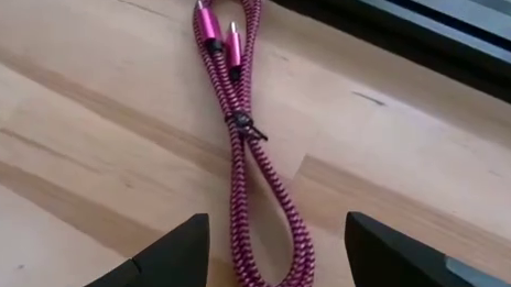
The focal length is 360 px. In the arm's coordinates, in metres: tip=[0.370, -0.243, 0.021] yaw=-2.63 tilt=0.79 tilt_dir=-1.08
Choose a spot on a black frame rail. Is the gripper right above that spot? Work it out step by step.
Black frame rail: at (417, 17)
Spot straight below the gripper: (277, 244)
Error right in the picture ~ 0.070 m
Error up in the picture ~ 0.105 m
Picture right, in the arm's axes = (cos(yaw), sin(yaw)) = (cos(-2.63), sin(-2.63)) = (-0.872, -0.490)
Picture up, in the arm's axes = (-sin(yaw), cos(yaw)) = (0.490, -0.872)
Move = error right * picture right + error up * picture up = 0.070 * (-0.872, -0.490) + 0.105 * (0.490, -0.872) = (-0.010, -0.126) m
Goal = tip + move = (0.370, -0.243) + (-0.010, -0.126) = (0.360, -0.369) m
Distance to move = sqrt((-0.010)**2 + (-0.126)**2) = 0.126 m
Lined up (within 0.02 m)? 0.126 >= 0.02, so no
